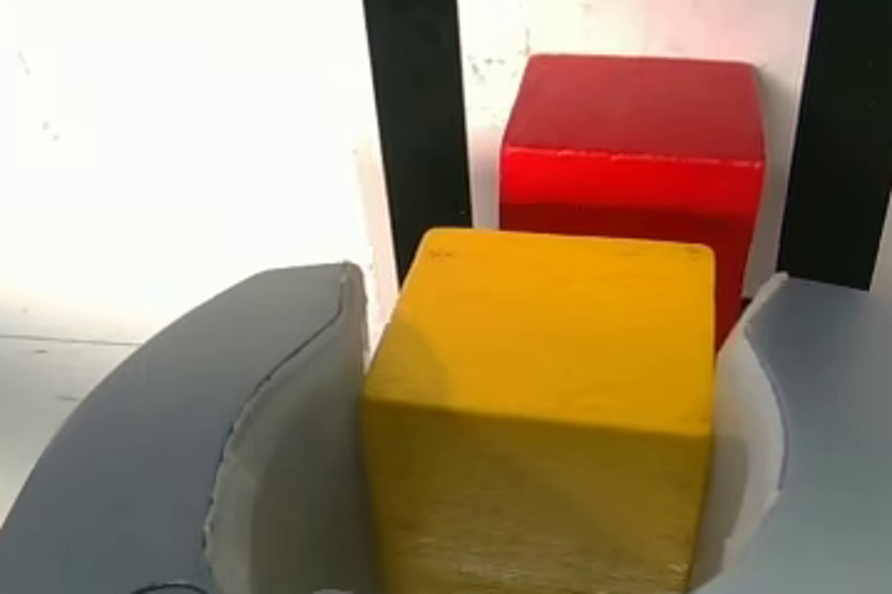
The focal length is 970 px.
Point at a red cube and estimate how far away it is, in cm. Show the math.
Position in the image: (634, 165)
Opposite edges: (500, 146), (759, 207)
Size in pixels = √((759 − 500)² + (207 − 146)²) = 266 px
True size ≈ 3.9 cm
Depth = focal length × true size / size in pixels = 970 × 3.9 / 266 = 14.2 cm
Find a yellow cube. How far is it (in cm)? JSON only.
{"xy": [545, 426], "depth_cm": 10.6}
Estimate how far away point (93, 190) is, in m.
0.227
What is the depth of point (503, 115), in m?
0.190
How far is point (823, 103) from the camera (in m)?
0.173
